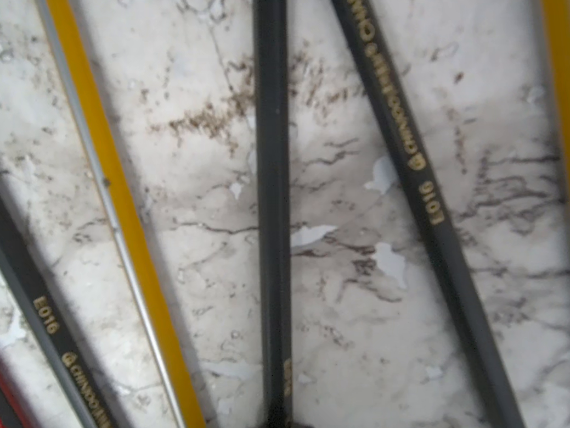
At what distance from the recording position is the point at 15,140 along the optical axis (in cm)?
8.8

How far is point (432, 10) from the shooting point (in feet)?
0.275

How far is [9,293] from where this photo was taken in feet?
0.303

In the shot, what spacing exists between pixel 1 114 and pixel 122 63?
1.27 inches

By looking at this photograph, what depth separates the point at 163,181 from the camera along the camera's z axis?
88mm

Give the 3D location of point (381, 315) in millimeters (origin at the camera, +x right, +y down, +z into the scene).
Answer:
(24, 24, 91)

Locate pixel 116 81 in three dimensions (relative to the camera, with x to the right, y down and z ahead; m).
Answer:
(-0.039, -0.028, 0.086)

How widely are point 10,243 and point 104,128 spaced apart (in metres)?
0.036

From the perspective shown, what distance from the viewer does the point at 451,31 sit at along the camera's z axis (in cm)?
8.4

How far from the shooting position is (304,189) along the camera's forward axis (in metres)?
0.088

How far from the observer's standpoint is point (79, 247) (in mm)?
91

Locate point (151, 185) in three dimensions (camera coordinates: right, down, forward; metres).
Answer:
(-0.032, -0.006, 0.089)

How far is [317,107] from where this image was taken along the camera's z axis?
0.283 ft

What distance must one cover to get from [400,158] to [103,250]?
7.4 centimetres

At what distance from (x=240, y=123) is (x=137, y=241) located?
35mm

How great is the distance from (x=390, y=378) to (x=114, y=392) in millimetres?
73

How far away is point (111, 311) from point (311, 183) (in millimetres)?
60

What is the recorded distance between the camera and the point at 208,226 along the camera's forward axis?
0.294 feet
